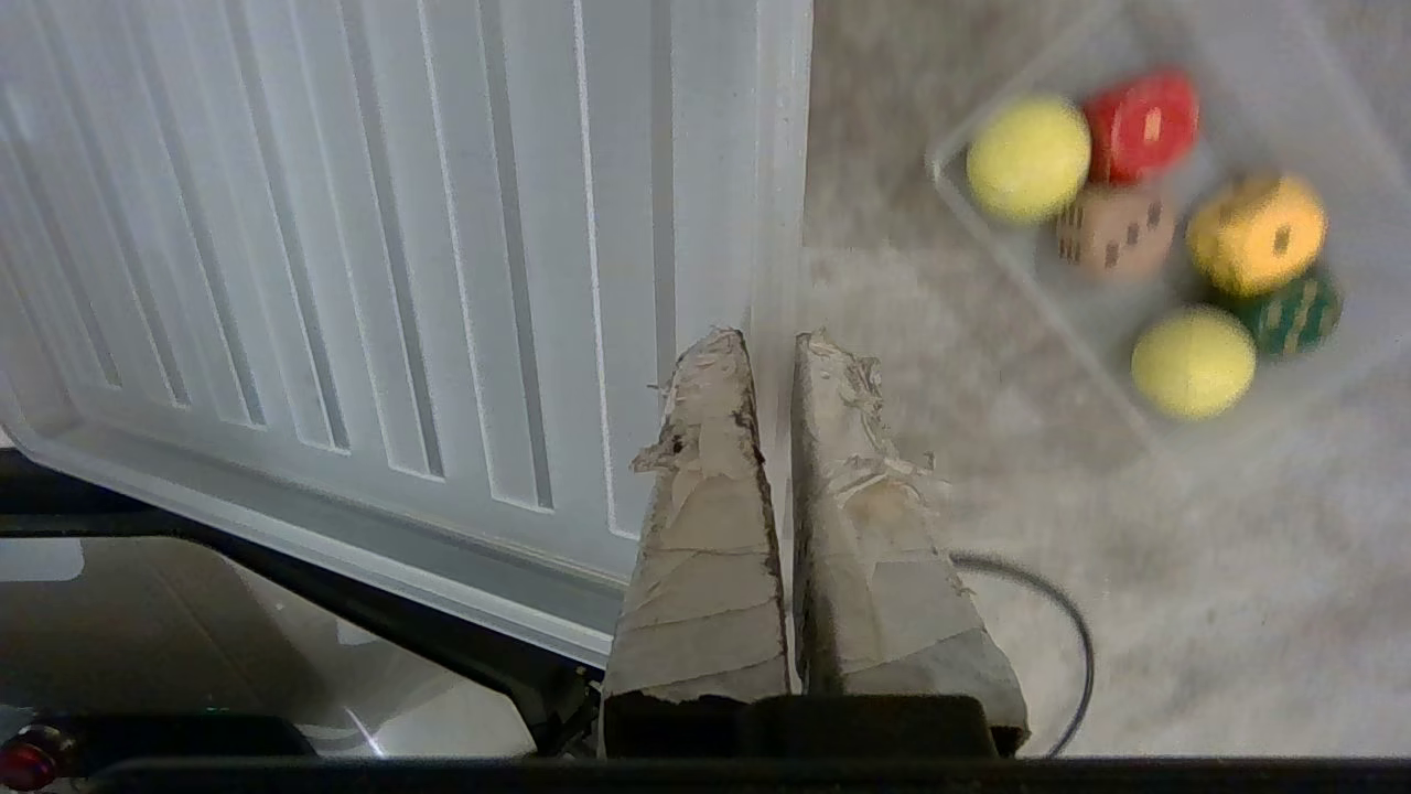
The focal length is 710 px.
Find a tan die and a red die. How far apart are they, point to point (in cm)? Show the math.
Tan die: at (1113, 229), depth: about 39.2 cm
Red die: at (1142, 122), depth: about 37.1 cm
Difference in the image plane: about 5.2 cm
Depth difference = 39.2 - 37.1 = 2.1 cm
Distance = sqrt(difference in the image plane^2 + depth difference^2) = sqrt(5.2^2 + 2.1^2) = 5.6 cm
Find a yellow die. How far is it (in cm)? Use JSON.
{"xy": [1257, 233], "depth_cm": 39.0}
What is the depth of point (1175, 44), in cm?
39.6
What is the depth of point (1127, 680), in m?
0.58
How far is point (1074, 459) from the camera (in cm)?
50.3
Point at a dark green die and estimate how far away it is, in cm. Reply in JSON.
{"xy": [1293, 311], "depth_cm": 40.4}
